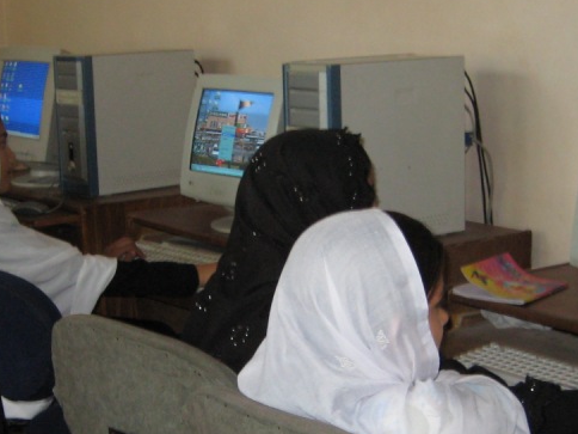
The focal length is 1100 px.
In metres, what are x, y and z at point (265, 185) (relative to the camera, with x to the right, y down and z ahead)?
(-0.04, -0.06, 2.08)

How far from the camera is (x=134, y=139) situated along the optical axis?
3623mm

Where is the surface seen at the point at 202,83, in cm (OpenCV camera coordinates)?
(-26, -39, 331)

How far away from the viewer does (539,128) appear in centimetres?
280

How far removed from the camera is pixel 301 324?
1.37 m

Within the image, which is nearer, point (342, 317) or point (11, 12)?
point (342, 317)

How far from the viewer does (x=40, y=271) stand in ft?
8.86

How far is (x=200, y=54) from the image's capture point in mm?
3904

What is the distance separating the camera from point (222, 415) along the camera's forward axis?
1.34 metres

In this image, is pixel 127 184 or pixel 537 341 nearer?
pixel 537 341

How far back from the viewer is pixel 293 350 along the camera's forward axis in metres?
1.38

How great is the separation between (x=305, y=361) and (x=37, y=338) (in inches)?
36.9

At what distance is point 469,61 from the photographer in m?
2.93

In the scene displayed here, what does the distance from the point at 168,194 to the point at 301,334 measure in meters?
2.30

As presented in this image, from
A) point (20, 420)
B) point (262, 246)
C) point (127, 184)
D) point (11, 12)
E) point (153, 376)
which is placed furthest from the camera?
point (11, 12)

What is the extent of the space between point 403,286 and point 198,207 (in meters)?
2.14

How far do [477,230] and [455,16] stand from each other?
1.86ft

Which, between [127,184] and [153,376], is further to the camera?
[127,184]

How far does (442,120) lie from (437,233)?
0.93 ft

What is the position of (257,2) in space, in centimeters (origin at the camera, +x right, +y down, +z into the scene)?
(-10, -69, 363)

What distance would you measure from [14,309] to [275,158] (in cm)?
58

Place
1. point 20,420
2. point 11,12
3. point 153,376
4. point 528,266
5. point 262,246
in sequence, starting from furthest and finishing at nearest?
point 11,12 > point 528,266 > point 20,420 > point 262,246 > point 153,376

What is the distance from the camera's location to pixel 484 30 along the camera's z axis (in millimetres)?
2883
